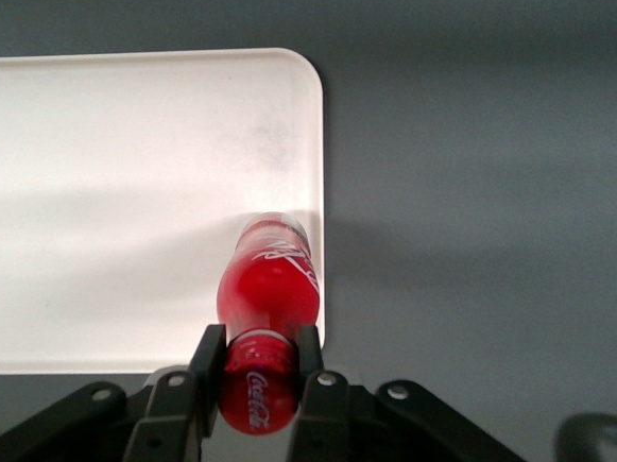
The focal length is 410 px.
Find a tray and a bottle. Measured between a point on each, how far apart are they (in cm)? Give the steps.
Tray: at (103, 180), depth ≈ 33.4 cm
Bottle: at (269, 291), depth ≈ 17.6 cm
Gap across the image ≈ 15.2 cm
Depth gap = 33.4 - 17.6 = 15.8 cm
Distance = √(gap across the image² + depth gap²) = √(15.2² + 15.8²) = 21.9 cm
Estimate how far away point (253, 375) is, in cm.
12.3
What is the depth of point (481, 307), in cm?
35.4
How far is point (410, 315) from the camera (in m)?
0.356
